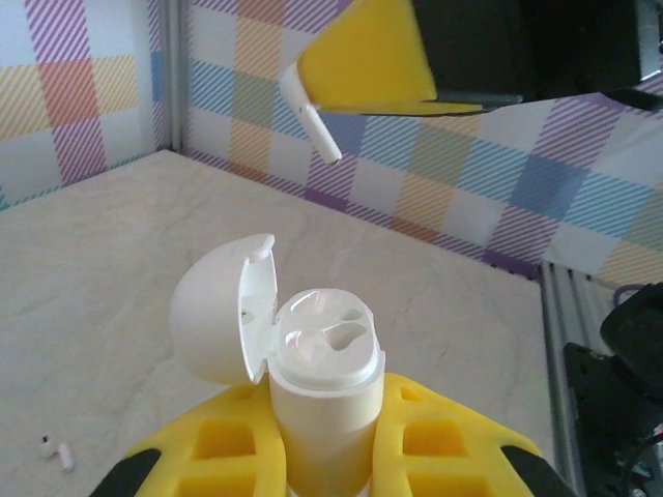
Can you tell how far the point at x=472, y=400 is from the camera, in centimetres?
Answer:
41 centimetres
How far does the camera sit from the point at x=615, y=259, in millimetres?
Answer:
643 millimetres
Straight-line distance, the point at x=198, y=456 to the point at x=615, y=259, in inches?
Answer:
30 inches
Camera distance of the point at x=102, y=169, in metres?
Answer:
0.70 metres
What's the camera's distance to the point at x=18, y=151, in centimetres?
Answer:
55 centimetres
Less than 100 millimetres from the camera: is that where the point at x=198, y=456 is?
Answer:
Yes
